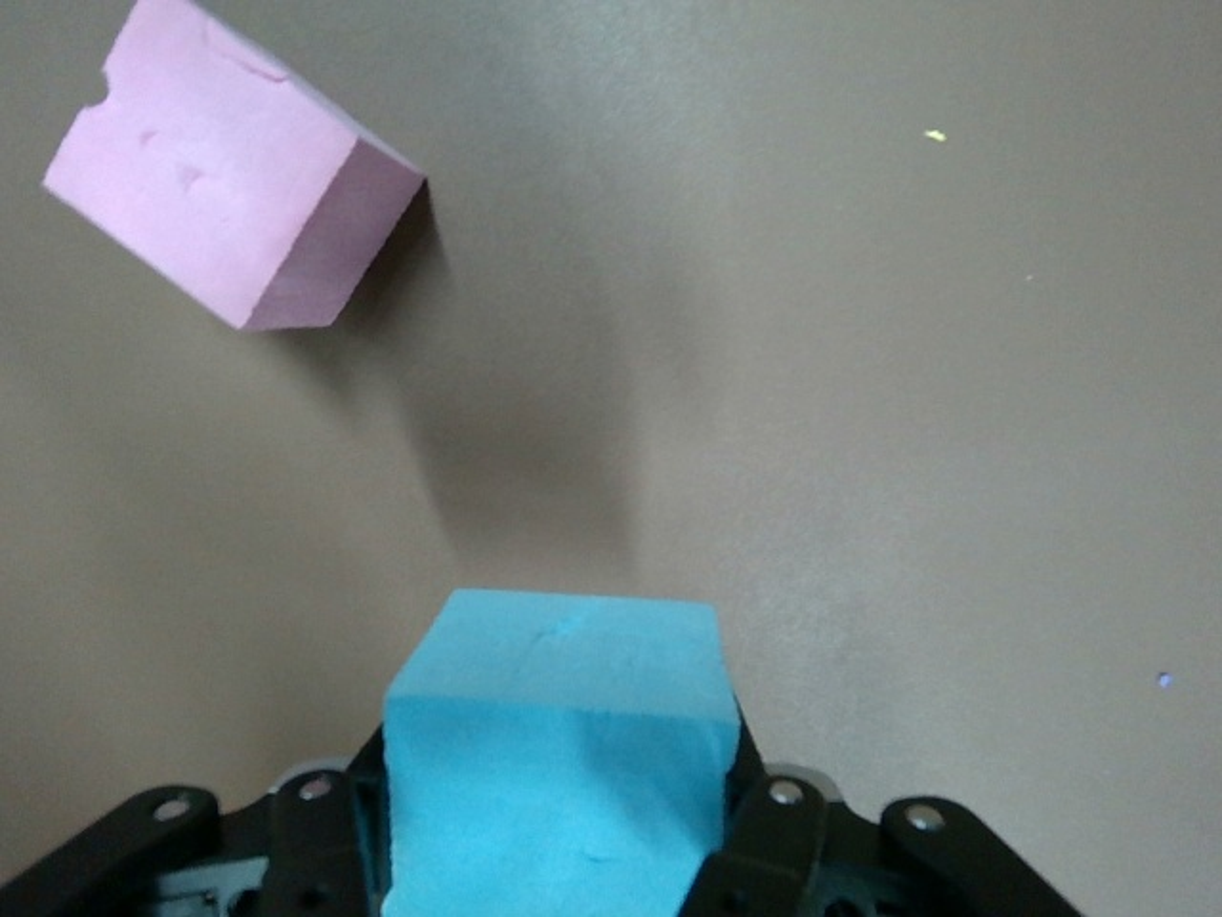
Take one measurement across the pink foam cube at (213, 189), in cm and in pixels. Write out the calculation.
Actual size ≈ 6.2 cm
Edge pixels: (155, 269), (298, 77)
Size in pixels = sqrt((298 - 155)^2 + (269 - 77)^2) = 239 px
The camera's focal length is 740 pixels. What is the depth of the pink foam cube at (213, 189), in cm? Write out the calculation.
Distance = focal length * actual size / size in pixels = 740 * 6.2 / 239 = 19.2 cm
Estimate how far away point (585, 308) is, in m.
0.246
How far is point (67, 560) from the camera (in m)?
0.275
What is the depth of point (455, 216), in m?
0.243
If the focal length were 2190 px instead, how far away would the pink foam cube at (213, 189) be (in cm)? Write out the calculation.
Distance = focal length * actual size / size in pixels = 2190 * 6.2 / 239 = 56.8 cm
